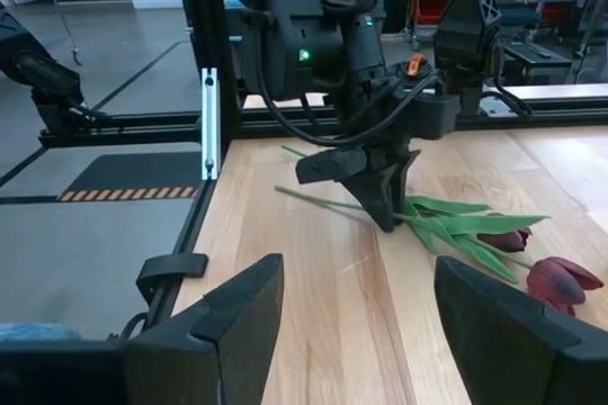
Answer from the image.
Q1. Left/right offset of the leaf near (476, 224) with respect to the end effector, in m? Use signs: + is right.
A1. +0.128

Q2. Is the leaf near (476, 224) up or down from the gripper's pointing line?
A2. down

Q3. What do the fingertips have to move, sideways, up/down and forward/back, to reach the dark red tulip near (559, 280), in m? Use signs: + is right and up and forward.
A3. (+0.170, -0.099, +0.148)

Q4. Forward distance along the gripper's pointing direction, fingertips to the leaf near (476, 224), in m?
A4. 0.215

